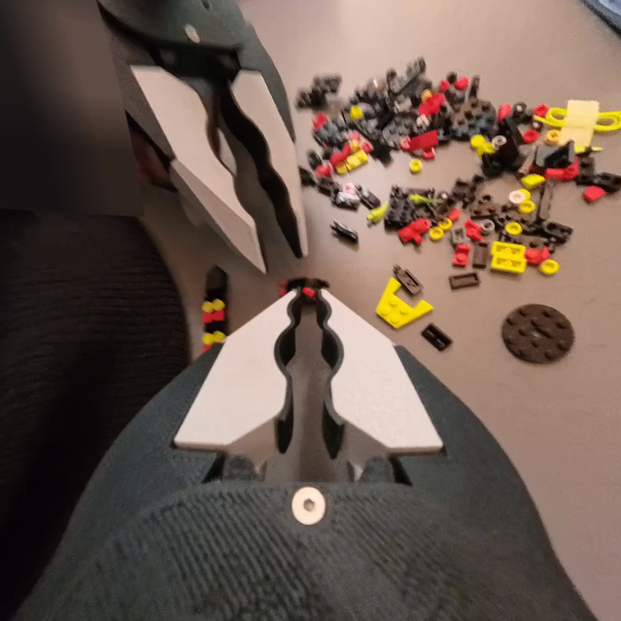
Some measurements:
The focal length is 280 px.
(1) For this image, determine the depth of the round black plate near (538, 333). Report lengths in cm. Answer in a sentence.
Solution: Seen from the camera, the round black plate near (538, 333) lies at a depth of 14.9 centimeters.
(2) What's the camera's distance to the yellow wedge plate near (401, 308) in cm? Answer in a sentence.
Solution: In camera coordinates, the yellow wedge plate near (401, 308) has a depth of 16.9 centimeters.
(3) How far from the camera would you say the spot at pixel (456, 423) is in cm? Answer in a sentence.
Solution: Looking through the camera, the spot at pixel (456, 423) is about 6.8 centimeters away.
(4) Give me the depth of the spot at pixel (147, 25). Report lengths in cm. Answer in a sentence.
Solution: From where the picture was taken, the spot at pixel (147, 25) is about 12.4 centimeters away.
(5) Is the spot at pixel (573, 537) at less than 8.7 centimeters from the camera?
Solution: nope
(6) What's the depth to the spot at pixel (315, 404) in cm? Answer in a sentence.
Solution: In this image, the depth of the spot at pixel (315, 404) is roughly 17.2 centimeters.
